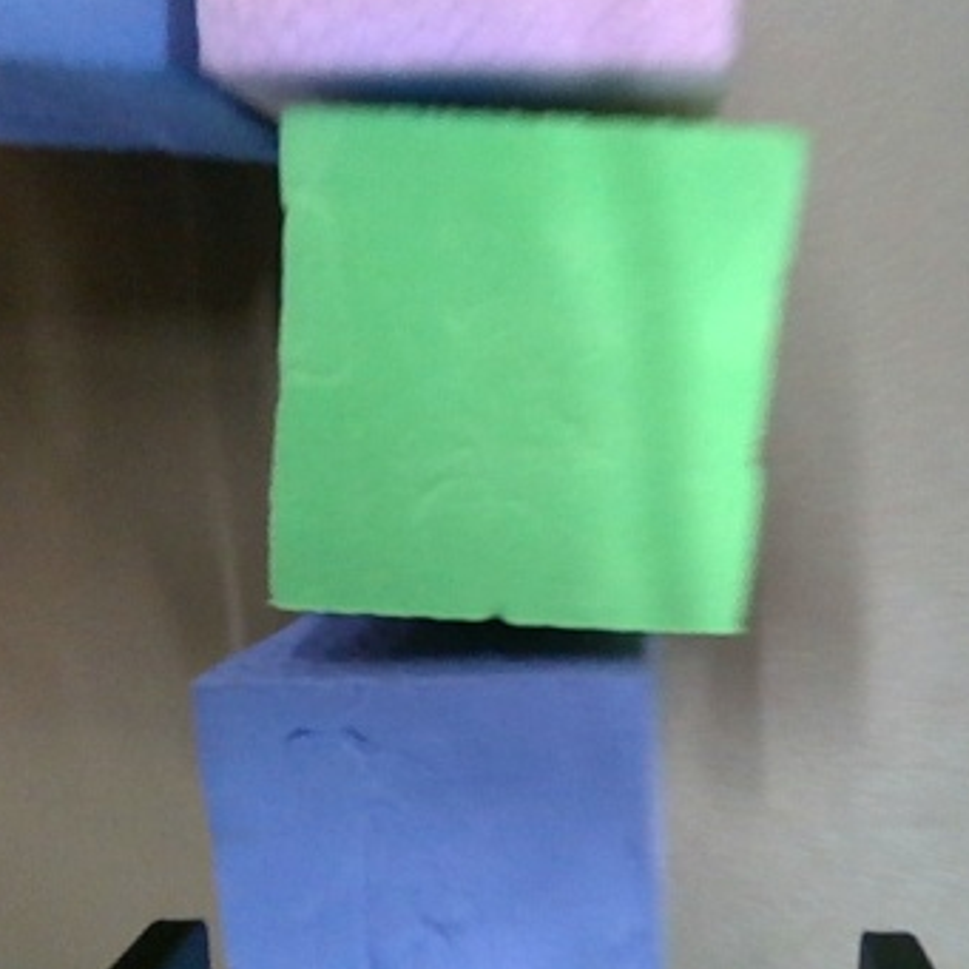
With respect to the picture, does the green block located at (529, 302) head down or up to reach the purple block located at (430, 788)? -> down
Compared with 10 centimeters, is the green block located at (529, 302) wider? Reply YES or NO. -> NO
